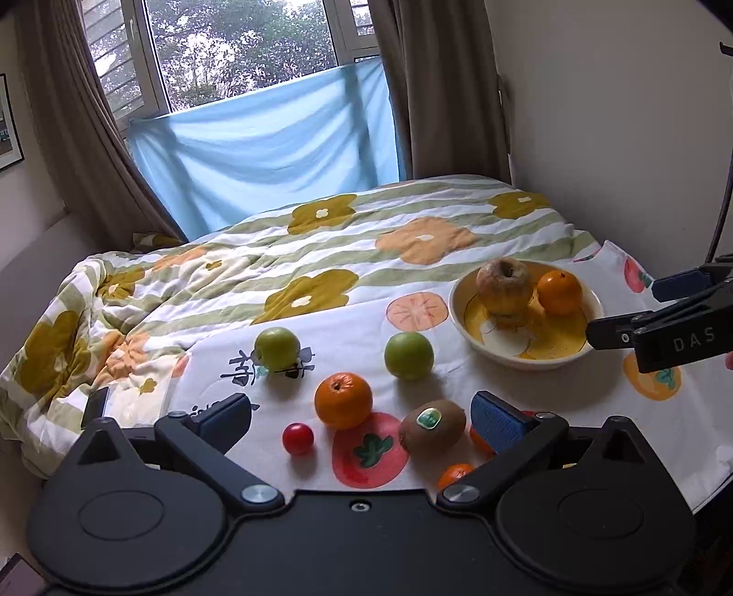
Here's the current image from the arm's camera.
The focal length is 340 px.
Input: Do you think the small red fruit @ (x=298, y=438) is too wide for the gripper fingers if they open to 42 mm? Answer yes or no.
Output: No
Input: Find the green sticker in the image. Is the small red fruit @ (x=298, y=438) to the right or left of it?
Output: Left
